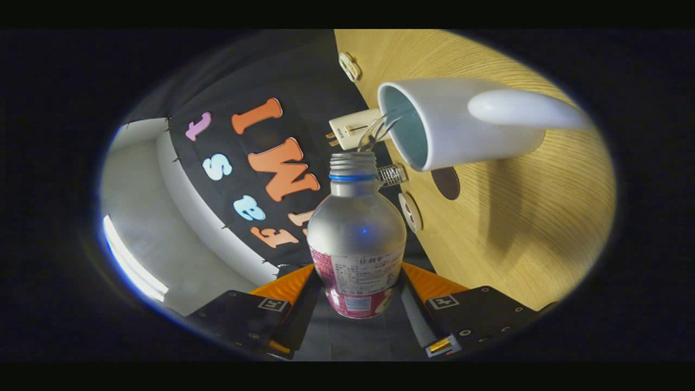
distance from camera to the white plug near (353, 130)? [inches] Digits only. 18.7
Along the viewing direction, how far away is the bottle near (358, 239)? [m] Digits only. 0.093
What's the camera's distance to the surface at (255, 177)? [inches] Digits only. 36.7
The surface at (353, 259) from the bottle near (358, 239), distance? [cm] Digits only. 1.4
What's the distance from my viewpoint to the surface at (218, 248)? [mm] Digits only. 1492
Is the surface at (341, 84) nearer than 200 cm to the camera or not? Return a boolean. true
